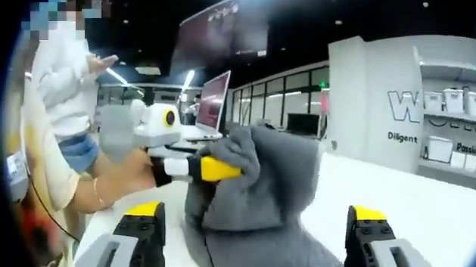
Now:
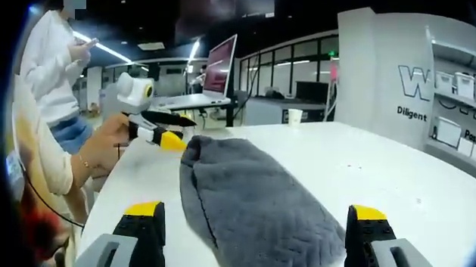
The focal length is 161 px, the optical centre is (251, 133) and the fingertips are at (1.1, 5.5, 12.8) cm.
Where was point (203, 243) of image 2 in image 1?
out of view
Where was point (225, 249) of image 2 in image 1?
out of view
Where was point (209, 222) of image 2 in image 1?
[211, 258]
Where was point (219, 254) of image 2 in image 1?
out of view
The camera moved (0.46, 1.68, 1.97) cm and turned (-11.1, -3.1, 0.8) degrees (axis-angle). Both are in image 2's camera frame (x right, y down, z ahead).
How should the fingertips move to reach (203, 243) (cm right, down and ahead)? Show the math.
In image 1: out of view, so can't triangulate
Depth by eye ≈ 15.9 cm
Right of the camera ≈ -5.9 cm
Down from the camera ≈ 13.7 cm
Offset = (right, down, depth) - fingertips = (-5.9, 13.7, 15.9) - (1.1, 5.5, 12.8) = (-7.0, 8.2, 3.1) cm
Between the fingers? no
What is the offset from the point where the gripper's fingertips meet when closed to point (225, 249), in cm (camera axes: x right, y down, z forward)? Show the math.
In image 1: out of view, so can't triangulate
Depth by eye ≈ 14.7 cm
Right of the camera ≈ -3.0 cm
Down from the camera ≈ 13.3 cm
Offset = (right, down, depth) - fingertips = (-3.0, 13.3, 14.7) - (1.1, 5.5, 12.8) = (-4.1, 7.8, 1.9) cm
Between the fingers? no
